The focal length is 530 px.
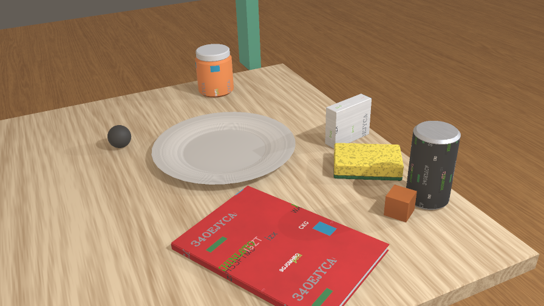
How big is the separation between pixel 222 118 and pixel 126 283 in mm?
446

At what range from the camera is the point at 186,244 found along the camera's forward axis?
0.729m

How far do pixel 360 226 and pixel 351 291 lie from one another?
0.444 ft

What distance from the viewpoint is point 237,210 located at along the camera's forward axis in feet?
2.594

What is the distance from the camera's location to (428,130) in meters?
0.758

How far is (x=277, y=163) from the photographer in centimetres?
89.6

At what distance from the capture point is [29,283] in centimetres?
69.0

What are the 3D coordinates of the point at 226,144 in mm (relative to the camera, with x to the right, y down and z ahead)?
(-84, -16, 978)

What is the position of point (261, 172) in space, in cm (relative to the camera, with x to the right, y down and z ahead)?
(-1.7, 3.2, 87.5)

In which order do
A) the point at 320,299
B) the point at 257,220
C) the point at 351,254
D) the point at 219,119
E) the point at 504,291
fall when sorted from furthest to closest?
the point at 504,291
the point at 219,119
the point at 257,220
the point at 351,254
the point at 320,299

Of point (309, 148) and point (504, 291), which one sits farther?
point (504, 291)

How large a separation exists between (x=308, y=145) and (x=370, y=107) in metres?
0.133

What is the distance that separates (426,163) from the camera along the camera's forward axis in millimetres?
755

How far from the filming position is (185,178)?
2.838 feet

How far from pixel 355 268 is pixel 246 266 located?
5.54 inches

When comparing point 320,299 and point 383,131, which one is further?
point 383,131

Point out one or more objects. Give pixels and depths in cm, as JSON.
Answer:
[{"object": "box", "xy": [348, 120], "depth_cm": 94.7}, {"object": "ball", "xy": [119, 136], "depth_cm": 95.9}, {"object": "plate", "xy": [223, 148], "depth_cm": 96.5}, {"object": "block", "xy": [400, 203], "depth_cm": 76.3}]

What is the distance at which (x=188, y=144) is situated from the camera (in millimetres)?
981
